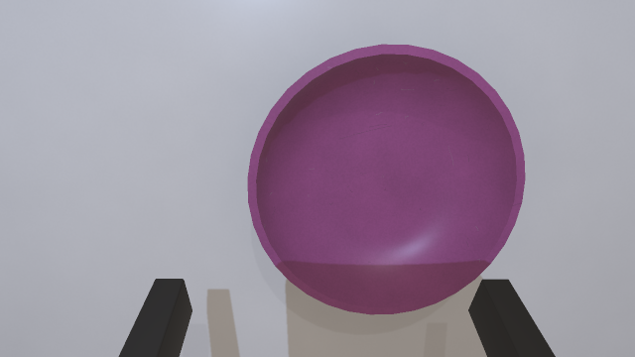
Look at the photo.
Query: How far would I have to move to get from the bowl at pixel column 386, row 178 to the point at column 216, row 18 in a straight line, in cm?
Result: 8.9 cm.
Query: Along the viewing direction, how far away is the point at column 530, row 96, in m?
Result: 0.145 m.
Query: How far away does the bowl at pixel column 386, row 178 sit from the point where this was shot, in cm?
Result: 14.7 cm.
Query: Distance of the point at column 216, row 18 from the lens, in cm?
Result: 13.6 cm.
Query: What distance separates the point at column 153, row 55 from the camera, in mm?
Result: 138 mm.
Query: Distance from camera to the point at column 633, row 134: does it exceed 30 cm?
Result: No.
